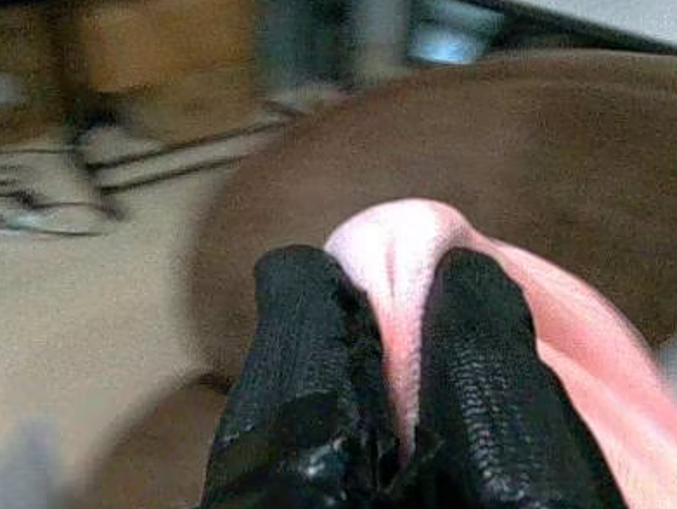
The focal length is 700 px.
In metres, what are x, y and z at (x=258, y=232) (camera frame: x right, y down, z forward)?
(-0.079, -0.022, 0.713)

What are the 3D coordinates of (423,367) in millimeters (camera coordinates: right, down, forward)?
(8, 11, 70)

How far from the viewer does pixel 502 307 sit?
7.5cm

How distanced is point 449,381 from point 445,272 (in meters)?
0.017

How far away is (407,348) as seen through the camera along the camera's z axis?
75mm

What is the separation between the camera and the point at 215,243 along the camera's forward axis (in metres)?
0.724

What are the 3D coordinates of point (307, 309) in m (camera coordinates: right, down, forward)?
(-0.003, 0.006, 0.074)

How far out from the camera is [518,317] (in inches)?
2.92

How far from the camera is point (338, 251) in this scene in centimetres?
8.6

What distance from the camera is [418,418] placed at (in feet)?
0.225

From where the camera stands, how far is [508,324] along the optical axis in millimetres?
72

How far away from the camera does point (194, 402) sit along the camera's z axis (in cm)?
78.1

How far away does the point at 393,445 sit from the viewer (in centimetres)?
6.7
